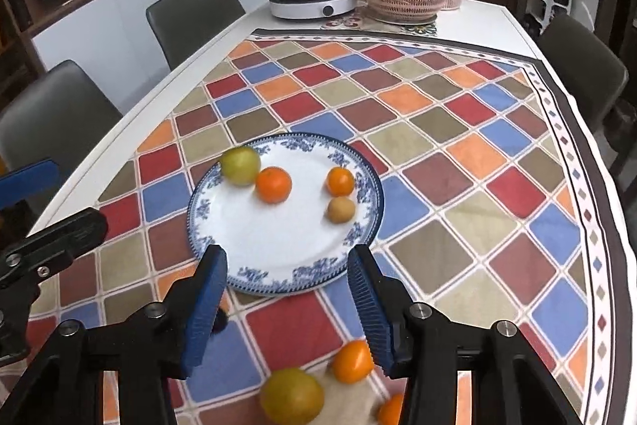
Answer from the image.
Would the green apple go between two walls 20 millimetres apart? Answer yes or no.
Answer:
no
The green apple is how far from the camera (mm)? No need to be exact.
Answer:
Approximately 341 millimetres.
Pick the farther one: the yellow-green fruit at (291, 398) or the blue-and-white plate.
Answer:
the blue-and-white plate
What's the camera's distance to the small brown fruit at (341, 210) (mm)? No need to be exact.
Answer:
The small brown fruit at (341, 210) sits about 300 millimetres away.
